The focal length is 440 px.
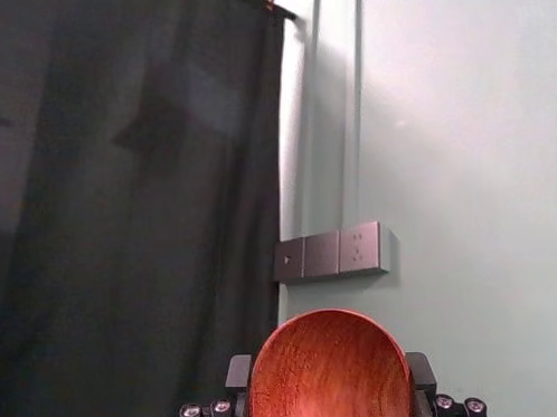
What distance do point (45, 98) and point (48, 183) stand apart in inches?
6.45

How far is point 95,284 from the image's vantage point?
2.628 feet

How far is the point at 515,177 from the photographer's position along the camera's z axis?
26.00 inches

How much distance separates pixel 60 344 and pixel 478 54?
87.9 centimetres

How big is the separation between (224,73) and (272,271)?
0.491 m

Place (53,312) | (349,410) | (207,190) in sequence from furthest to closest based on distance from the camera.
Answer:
(207,190), (53,312), (349,410)

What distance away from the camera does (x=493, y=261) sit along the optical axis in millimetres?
650

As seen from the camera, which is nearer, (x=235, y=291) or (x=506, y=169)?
(x=506, y=169)

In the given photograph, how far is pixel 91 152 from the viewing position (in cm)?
85.0

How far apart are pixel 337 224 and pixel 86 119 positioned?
530mm

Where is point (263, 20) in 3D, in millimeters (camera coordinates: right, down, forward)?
(-40, -509, 1191)

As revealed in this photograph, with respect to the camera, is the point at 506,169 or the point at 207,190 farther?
the point at 207,190

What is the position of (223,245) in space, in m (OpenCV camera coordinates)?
(-0.117, 0.078, 0.943)

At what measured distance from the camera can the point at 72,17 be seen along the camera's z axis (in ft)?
2.938

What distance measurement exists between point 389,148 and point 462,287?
1.007 ft

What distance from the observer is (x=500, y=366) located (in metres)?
0.604

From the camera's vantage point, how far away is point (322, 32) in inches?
42.99

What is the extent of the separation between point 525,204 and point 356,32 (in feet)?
1.883

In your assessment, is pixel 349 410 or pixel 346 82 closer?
pixel 349 410

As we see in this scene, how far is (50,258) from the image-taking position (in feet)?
2.544

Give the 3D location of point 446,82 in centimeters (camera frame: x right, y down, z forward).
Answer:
(31.0, -23.3, 79.4)

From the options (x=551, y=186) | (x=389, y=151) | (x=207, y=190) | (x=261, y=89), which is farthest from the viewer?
(x=261, y=89)

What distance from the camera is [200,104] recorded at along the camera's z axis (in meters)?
1.006
